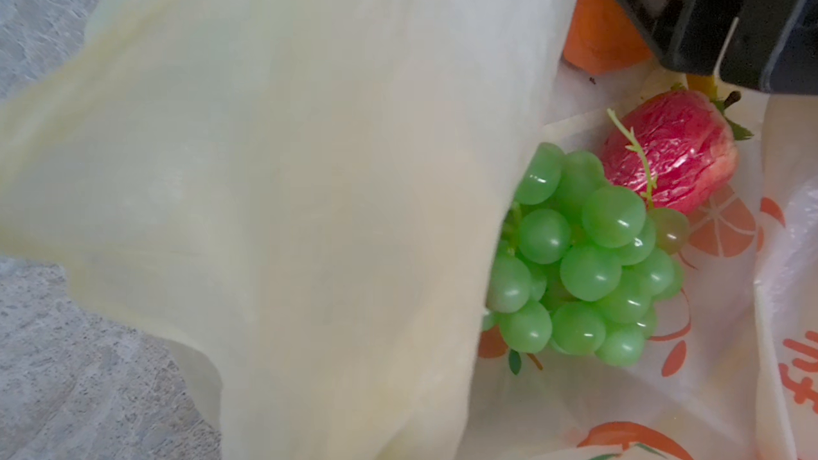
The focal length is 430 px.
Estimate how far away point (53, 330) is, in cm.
13.8
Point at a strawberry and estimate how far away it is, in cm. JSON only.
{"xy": [677, 125], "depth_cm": 17.2}
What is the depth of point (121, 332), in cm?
14.3
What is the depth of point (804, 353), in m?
0.15
